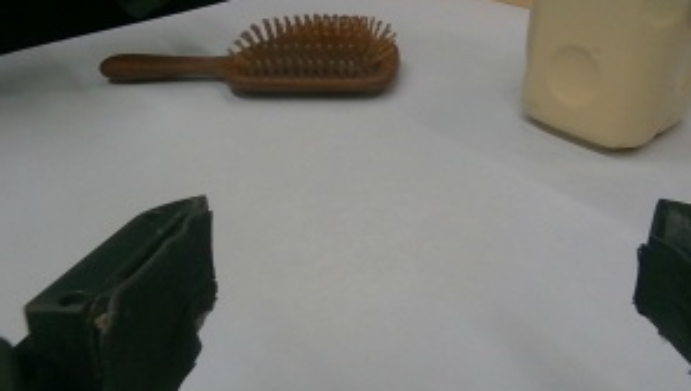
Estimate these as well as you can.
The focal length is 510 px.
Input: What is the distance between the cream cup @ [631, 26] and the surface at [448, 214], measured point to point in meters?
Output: Roughly 0.126 m in a straight line.
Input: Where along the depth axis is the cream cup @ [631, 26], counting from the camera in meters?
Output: Depth: 0.236 m.
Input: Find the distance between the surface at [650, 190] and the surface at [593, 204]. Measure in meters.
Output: Best guess: 0.033 m.
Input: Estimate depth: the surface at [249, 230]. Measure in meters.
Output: About 0.257 m.
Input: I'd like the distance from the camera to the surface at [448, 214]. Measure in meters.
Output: Approximately 0.252 m.
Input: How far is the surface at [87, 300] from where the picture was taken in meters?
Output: Approximately 0.063 m.
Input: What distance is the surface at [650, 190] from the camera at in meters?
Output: The camera is 0.251 m from the surface at [650, 190].
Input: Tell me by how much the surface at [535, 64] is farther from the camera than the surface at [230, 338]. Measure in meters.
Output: Around 0.085 m deeper.
